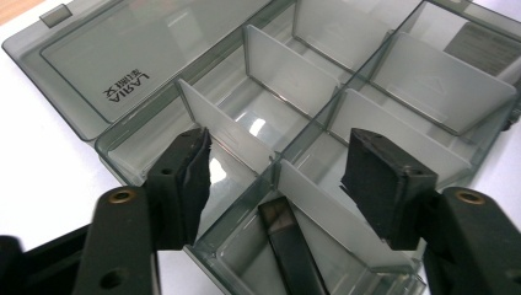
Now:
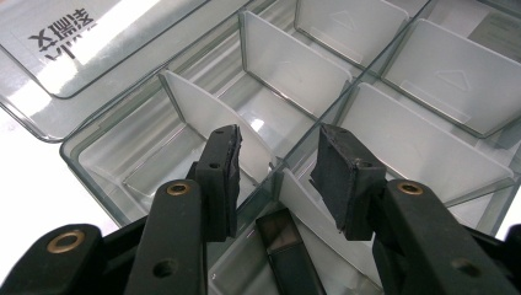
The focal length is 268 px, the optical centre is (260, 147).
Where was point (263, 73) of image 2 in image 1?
[263, 77]
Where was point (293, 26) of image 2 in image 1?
[291, 34]
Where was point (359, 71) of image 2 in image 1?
[349, 76]
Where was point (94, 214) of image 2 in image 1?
hidden
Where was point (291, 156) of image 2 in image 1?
[288, 151]
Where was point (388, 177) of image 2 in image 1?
hidden
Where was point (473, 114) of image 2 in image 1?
[449, 115]
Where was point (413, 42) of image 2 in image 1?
[396, 51]
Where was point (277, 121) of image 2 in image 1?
[276, 120]
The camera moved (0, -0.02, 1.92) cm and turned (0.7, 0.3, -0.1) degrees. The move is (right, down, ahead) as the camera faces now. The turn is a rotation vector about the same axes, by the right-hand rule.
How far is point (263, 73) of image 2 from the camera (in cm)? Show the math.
Match in image 1: (263, 77)
Lens distortion: small
Corrected for the turn = (263, 77) rotated by (-0.7, -0.3, 0.1) degrees = (262, 80)
Parallax in y = 80 − 73 = 7 px, too small to triangulate
Depth by eye ≈ 15.2 cm
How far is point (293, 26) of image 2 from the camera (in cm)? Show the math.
Match in image 1: (291, 34)
Lens distortion: small
Corrected for the turn = (291, 34) rotated by (-0.7, -0.3, 0.1) degrees = (290, 38)
Parallax in y = 38 − 26 = 12 px
Pixels from centre = 38 − 147 = -109 px
Depth = (focal length × move down − pixels from centre × move ahead) / parallax = (268 × (-0.02) − (-109) × 1.92) / 12 = (-5.36 − (-209.28)) / 12 = 203.92 / 12 = 17.0 cm
